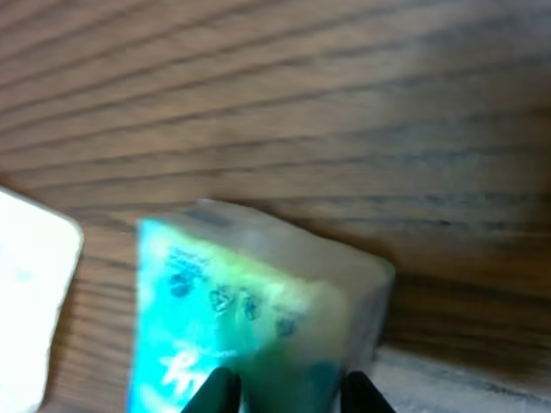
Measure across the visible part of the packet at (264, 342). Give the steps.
Physical span ≈ 5.2 cm
Edge pixels: (138, 332), (371, 351)
Span in the image = √((371 − 138)² + (351 − 332)²) = 234 px
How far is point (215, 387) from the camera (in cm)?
8.2
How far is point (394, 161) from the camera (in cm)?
9.6
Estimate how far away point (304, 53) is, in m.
0.099
